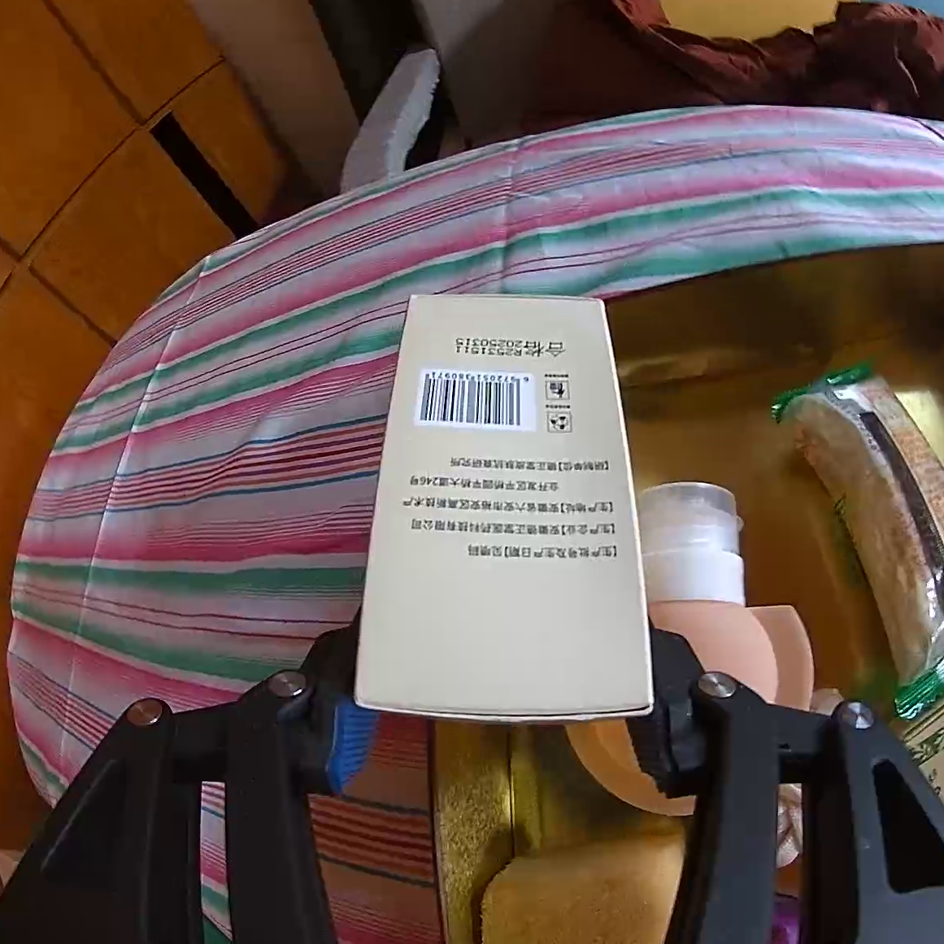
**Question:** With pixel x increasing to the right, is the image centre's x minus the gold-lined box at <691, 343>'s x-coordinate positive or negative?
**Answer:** Negative.

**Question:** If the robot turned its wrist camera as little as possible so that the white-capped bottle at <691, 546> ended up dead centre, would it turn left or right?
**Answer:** Right.

